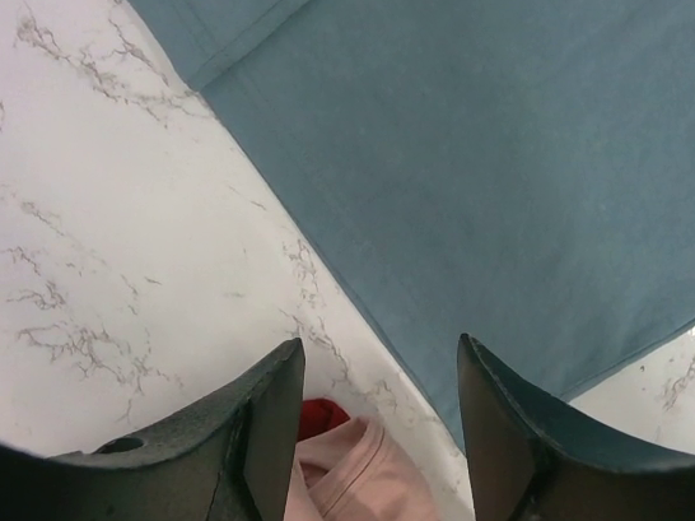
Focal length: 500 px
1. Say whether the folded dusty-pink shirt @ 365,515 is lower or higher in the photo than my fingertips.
In the photo, the folded dusty-pink shirt @ 365,515 appears lower than the fingertips.
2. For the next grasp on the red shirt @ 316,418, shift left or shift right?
I'm going with left.
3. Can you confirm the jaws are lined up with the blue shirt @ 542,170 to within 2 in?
No.
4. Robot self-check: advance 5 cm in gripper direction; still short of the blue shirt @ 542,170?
Yes.
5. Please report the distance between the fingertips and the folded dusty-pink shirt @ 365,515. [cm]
approx 10.6 cm
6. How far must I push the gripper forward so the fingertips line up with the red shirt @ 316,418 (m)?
About 0.036 m.
